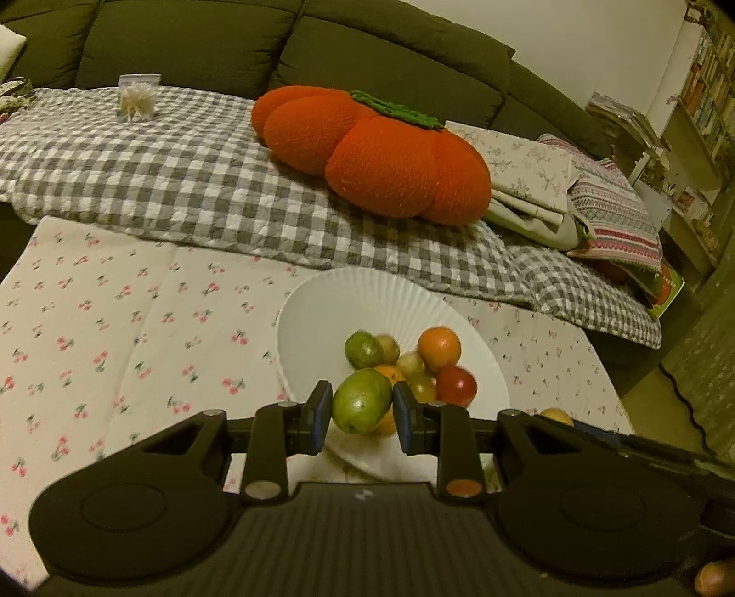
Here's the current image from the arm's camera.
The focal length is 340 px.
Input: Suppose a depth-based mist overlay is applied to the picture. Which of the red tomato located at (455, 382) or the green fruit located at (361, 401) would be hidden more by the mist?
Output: the red tomato
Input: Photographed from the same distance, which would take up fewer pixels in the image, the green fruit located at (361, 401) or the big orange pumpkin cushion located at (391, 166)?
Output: the green fruit
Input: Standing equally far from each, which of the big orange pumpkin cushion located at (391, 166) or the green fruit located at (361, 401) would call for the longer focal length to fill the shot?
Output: the green fruit
